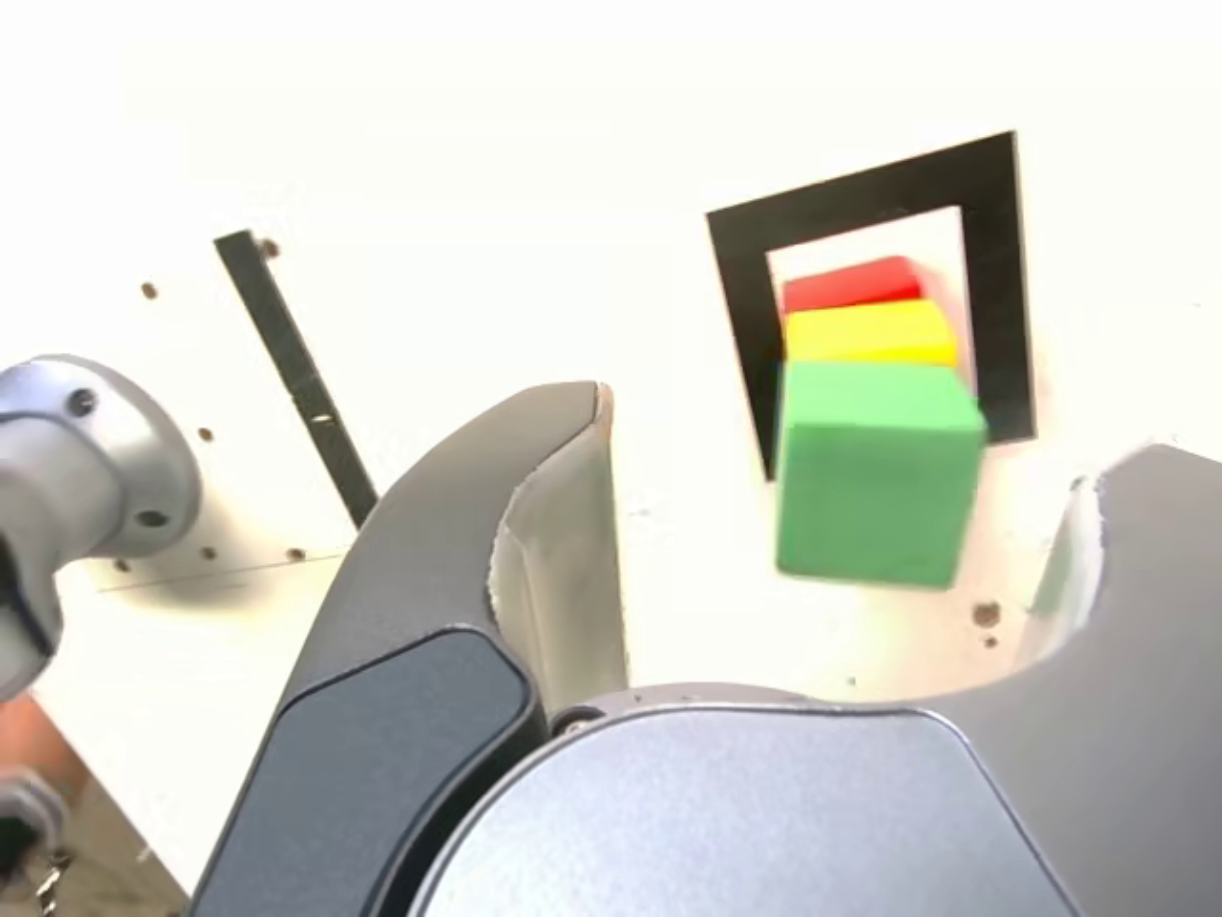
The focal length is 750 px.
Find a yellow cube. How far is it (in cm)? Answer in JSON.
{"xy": [869, 337], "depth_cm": 19.4}
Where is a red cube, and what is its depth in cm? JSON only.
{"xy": [850, 285], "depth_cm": 23.6}
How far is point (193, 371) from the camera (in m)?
0.325
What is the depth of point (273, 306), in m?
0.303
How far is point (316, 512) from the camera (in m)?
0.349
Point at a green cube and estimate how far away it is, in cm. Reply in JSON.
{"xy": [873, 470], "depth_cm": 16.1}
